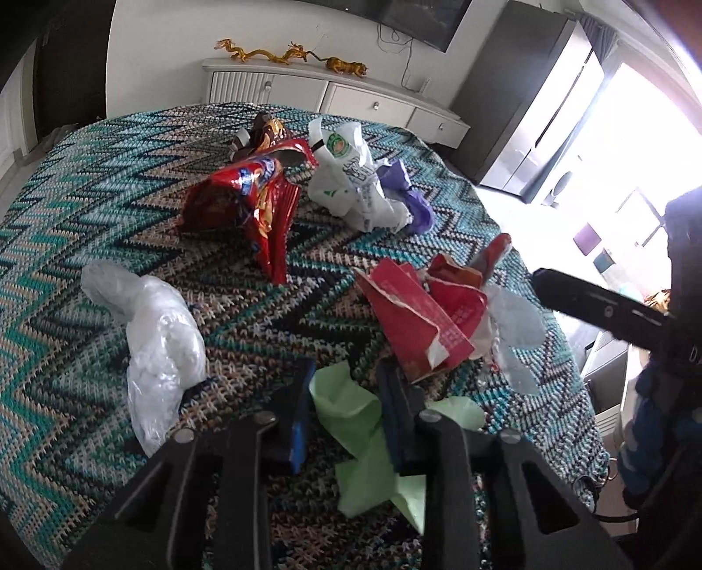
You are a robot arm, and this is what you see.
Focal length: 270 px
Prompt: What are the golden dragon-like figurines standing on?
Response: A white cabinet

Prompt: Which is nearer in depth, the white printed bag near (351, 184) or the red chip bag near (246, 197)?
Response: the red chip bag

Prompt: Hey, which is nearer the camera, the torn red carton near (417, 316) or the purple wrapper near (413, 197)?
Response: the torn red carton

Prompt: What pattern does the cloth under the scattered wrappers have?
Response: Zigzag stripes

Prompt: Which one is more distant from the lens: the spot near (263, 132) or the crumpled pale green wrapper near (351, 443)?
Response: the spot near (263, 132)

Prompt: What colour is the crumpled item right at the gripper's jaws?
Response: Pale green

